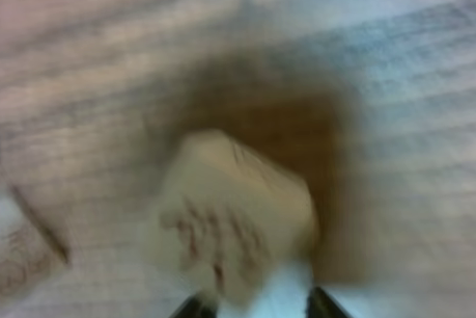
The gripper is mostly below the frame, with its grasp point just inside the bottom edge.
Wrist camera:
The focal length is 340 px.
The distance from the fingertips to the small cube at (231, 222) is 1.4 inches.
